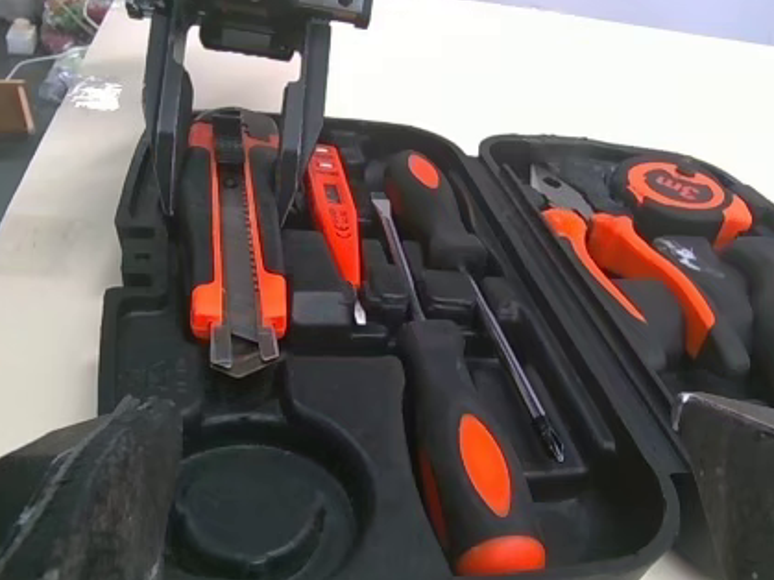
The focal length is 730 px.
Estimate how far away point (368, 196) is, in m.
0.308
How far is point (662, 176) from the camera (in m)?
0.347
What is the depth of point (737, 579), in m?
0.084
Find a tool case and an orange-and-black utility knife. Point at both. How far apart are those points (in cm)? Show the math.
Tool case: pixel (302, 534), depth: about 17.4 cm
Orange-and-black utility knife: pixel (228, 202), depth: about 25.3 cm
Offset in the image plane: about 10.1 cm
Depth offset = 25.3 - 17.4 = 7.9 cm
Distance = sqrt(offset in the image plane^2 + depth offset^2) = sqrt(10.1^2 + 7.9^2) = 12.8 cm
